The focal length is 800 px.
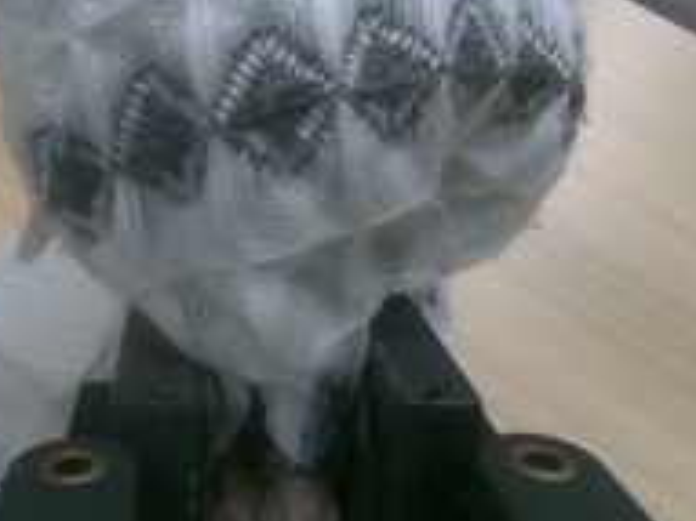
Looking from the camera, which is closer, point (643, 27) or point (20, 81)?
point (20, 81)

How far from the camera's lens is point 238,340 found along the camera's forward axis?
2.94 inches

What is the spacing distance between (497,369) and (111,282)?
15.6cm

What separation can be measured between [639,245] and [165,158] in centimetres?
22.3

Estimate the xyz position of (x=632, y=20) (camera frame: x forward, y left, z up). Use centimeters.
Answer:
(35.8, -11.4, 9.9)

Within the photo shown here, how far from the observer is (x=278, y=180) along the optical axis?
68 mm

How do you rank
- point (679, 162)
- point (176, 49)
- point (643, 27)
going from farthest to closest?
point (643, 27) → point (679, 162) → point (176, 49)

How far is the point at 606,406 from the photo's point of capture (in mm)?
219

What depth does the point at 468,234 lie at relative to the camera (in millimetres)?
86

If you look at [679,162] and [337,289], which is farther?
[679,162]

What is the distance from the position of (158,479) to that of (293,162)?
0.03 m

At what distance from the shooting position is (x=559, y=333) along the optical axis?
0.23 m

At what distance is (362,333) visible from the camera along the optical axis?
0.08m

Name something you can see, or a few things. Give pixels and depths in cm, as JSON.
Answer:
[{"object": "bunched white cloth", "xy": [278, 89], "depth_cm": 6.6}]

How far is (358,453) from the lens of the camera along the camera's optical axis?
8.3 centimetres

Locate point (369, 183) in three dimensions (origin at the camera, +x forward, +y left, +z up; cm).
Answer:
(7.0, -0.2, 0.7)

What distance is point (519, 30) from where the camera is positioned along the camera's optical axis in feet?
0.24

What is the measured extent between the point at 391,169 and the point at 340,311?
15mm
